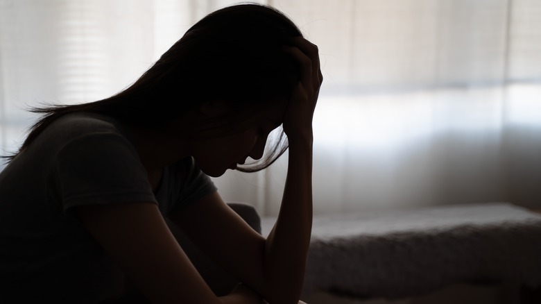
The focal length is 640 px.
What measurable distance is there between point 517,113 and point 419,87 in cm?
48

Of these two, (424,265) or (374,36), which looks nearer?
(424,265)

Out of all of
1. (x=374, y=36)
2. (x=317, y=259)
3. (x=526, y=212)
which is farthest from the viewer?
(x=374, y=36)

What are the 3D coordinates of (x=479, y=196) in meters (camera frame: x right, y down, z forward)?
(0.91, 0.20, 2.78)

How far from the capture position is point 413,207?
2695 mm

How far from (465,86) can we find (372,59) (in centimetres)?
44

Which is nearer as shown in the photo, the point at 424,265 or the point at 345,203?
the point at 424,265

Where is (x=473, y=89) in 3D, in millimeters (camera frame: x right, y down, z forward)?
(856, -262, 2688)

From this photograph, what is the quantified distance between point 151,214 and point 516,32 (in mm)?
2297

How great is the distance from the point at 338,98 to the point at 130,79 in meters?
0.81

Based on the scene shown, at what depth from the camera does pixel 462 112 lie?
8.84ft

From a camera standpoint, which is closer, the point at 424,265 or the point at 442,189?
the point at 424,265

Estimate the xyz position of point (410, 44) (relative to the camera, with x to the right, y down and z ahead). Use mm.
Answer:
(567, -437, 2582)

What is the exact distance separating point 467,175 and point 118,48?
5.08 ft

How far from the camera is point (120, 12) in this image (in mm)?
2283

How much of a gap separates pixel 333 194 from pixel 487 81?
0.82m

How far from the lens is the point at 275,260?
3.62ft

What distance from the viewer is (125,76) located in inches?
91.2

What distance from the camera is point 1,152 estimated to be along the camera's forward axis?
2297 mm

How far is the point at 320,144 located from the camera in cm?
254

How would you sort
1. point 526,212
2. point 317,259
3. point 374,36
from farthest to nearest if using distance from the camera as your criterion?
point 374,36
point 526,212
point 317,259

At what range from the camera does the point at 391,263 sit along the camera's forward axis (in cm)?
180

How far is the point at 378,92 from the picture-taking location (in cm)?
259
